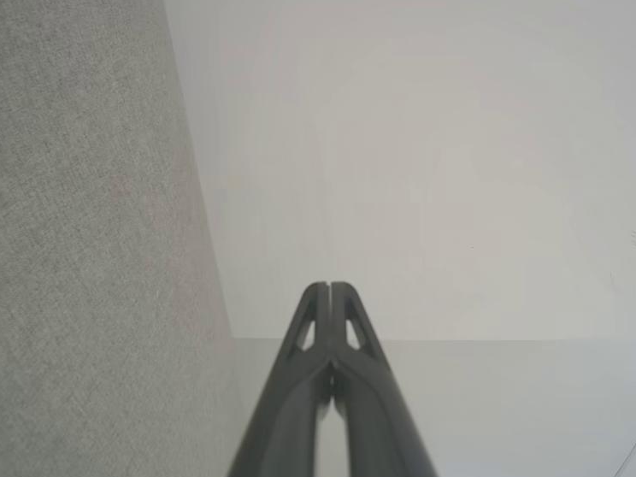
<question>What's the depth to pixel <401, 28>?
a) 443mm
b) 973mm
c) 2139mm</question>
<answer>a</answer>
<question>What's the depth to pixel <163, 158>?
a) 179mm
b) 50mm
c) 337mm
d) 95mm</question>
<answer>c</answer>
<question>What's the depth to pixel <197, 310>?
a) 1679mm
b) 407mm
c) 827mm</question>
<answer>b</answer>
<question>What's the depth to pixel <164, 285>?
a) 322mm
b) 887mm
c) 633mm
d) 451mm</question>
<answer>a</answer>
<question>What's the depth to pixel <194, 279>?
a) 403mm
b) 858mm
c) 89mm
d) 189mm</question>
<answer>a</answer>
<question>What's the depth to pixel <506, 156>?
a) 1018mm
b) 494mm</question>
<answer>b</answer>
